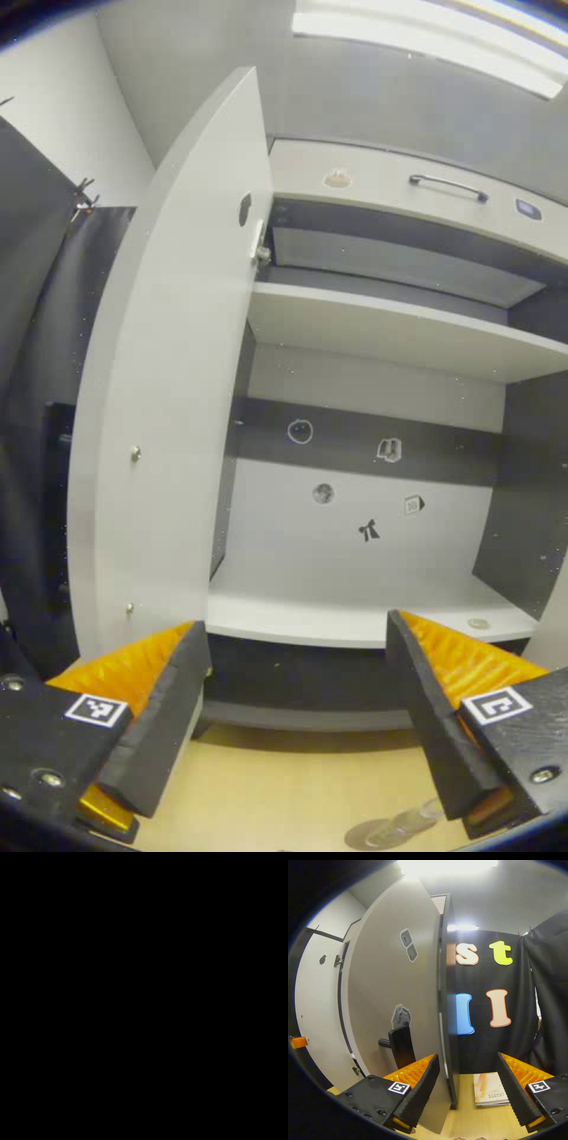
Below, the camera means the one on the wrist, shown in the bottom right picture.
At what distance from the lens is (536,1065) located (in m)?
0.550

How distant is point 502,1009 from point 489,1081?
0.591 metres

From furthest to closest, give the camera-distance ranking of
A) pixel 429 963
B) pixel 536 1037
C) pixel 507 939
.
pixel 507 939 → pixel 536 1037 → pixel 429 963

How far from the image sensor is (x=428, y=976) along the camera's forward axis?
0.922ft

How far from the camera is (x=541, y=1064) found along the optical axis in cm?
49.8

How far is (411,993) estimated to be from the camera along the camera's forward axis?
0.217 meters

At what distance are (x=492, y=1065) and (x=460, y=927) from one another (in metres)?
1.414

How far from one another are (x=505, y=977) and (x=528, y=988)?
0.219m

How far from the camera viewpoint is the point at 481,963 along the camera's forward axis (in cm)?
85.9

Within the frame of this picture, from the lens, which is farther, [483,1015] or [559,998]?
[483,1015]

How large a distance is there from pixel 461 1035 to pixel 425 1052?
62.4 cm

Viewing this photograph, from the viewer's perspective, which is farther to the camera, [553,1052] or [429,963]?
[553,1052]

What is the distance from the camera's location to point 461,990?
0.854 meters

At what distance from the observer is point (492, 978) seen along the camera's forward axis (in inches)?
32.47

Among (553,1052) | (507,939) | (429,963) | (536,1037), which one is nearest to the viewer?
(429,963)

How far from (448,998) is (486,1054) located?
740 millimetres

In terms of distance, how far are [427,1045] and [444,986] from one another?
170 mm

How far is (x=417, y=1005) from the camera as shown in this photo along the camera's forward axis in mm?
237

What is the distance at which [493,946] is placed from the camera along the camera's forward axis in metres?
0.863

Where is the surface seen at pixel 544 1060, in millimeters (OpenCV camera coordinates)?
(782, 515, 478)

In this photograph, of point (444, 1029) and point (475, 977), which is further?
point (475, 977)

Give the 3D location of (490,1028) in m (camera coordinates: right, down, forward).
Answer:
(0.438, 0.239, 0.786)

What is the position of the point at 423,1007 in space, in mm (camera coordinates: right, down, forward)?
(-10, 17, 258)
